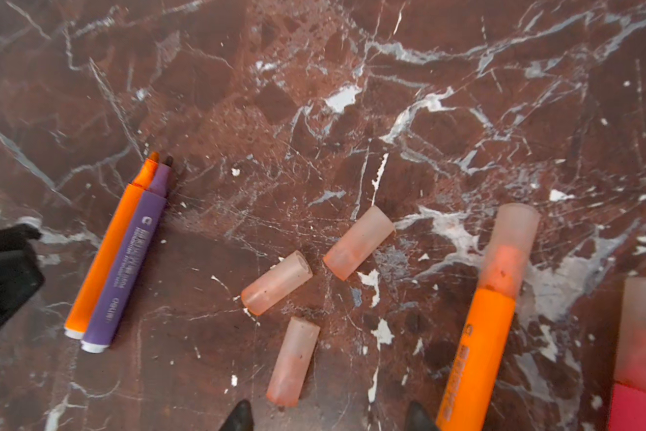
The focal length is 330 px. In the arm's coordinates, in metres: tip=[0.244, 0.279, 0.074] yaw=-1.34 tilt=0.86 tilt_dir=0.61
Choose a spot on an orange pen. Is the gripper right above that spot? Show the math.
Orange pen: at (79, 317)
Spot straight below the gripper: (375, 388)
Offset right in the image ≈ -0.182 m
Offset up in the image ≈ 0.034 m
Image right, in the arm's axes = (cos(yaw), sin(yaw)) = (cos(-1.34), sin(-1.34)) = (0.229, -0.973)
Image up, in the arm's axes = (-sin(yaw), cos(yaw)) = (0.973, 0.229)
Move = offset right × image right + offset up × image up = -0.182 × (0.229, -0.973) + 0.034 × (0.973, 0.229) = (-0.009, 0.185) m
Goal = tip + move = (0.244, 0.279) + (-0.009, 0.185) = (0.235, 0.464) m
Distance to move = √((-0.009)² + 0.185²) = 0.185 m
Lined up (within 0.02 m)? 0.185 ≥ 0.02, so no
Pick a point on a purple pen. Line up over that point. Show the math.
Purple pen: at (108, 311)
Spot straight below the gripper: (375, 388)
Offset right in the image ≈ -0.162 m
Offset up in the image ≈ 0.036 m
Image right, in the arm's axes = (cos(yaw), sin(yaw)) = (cos(-1.34), sin(-1.34)) = (0.229, -0.973)
Image up, in the arm's axes = (-sin(yaw), cos(yaw)) = (0.973, 0.229)
Move = offset right × image right + offset up × image up = -0.162 × (0.229, -0.973) + 0.036 × (0.973, 0.229) = (-0.002, 0.166) m
Goal = tip + move = (0.244, 0.279) + (-0.002, 0.166) = (0.242, 0.445) m
Distance to move = √((-0.002)² + 0.166²) = 0.166 m
Already lined up (within 0.02 m)? 0.166 ≥ 0.02, so no
